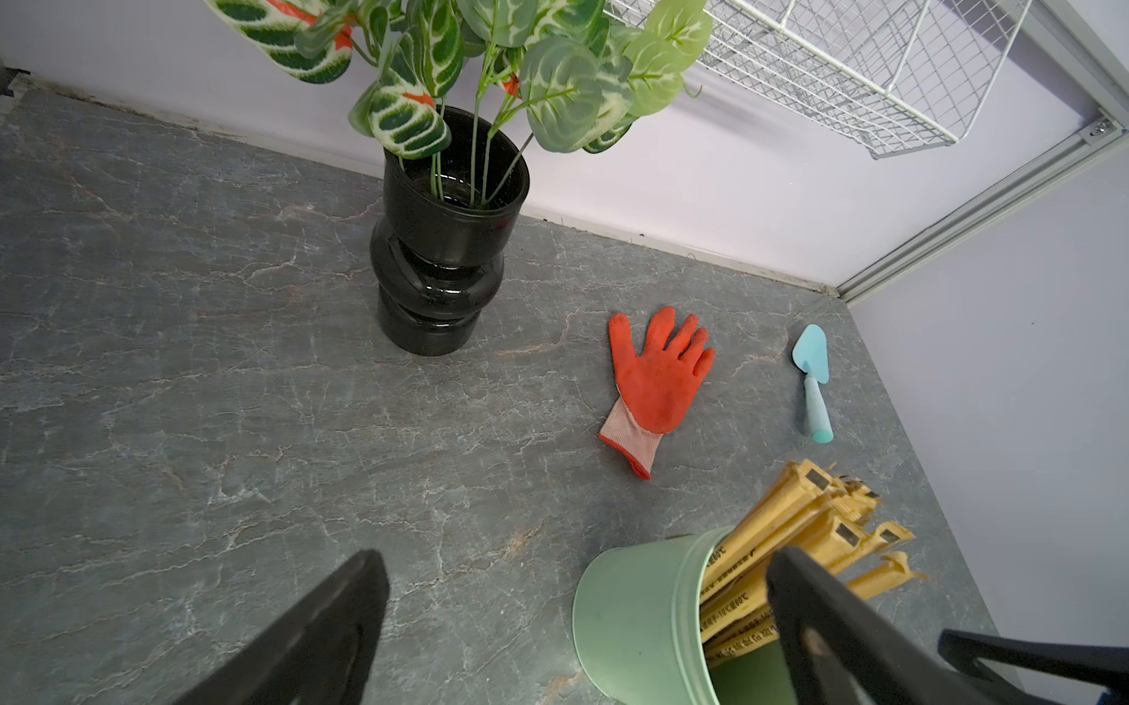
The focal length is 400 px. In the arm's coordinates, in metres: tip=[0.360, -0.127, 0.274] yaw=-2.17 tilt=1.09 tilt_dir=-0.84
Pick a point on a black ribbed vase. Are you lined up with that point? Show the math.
Black ribbed vase: at (437, 243)
Spot straight below the gripper: (423, 602)
Gap right in the picture ≈ -0.046 m (measured in the arm's xy plane; from this camera angle, the point appears right of the landing spot)
Gap up in the picture ≈ 0.183 m
Picture right, in the arm's axes = (cos(yaw), sin(yaw)) = (cos(-2.17), sin(-2.17)) = (-0.564, -0.826)
Picture up, in the arm's axes = (-sin(yaw), cos(yaw)) = (0.826, -0.564)
Move = gap right * picture right + gap up * picture up = -0.046 * (-0.564, -0.826) + 0.183 * (0.826, -0.564) = (0.177, -0.065) m
New position = tip + move = (0.360, -0.127) + (0.177, -0.065) = (0.537, -0.192) m
Distance to move = sqrt(0.177^2 + (-0.065)^2) = 0.189 m
Lined up (within 0.02 m)? 0.189 >= 0.02, so no
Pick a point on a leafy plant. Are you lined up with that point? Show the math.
Leafy plant: at (590, 74)
Spot straight below the gripper: (423, 602)
Gap right in the picture ≈ 0.006 m
Gap up in the picture ≈ 0.204 m
Picture right, in the arm's axes = (cos(yaw), sin(yaw)) = (cos(-2.17), sin(-2.17)) = (-0.564, -0.826)
Picture up, in the arm's axes = (-sin(yaw), cos(yaw)) = (0.826, -0.564)
Move = gap right * picture right + gap up * picture up = 0.006 * (-0.564, -0.826) + 0.204 * (0.826, -0.564) = (0.165, -0.120) m
New position = tip + move = (0.360, -0.127) + (0.165, -0.120) = (0.525, -0.247) m
Distance to move = sqrt(0.165^2 + (-0.120)^2) = 0.204 m
Lined up (within 0.02 m)? 0.204 >= 0.02, so no
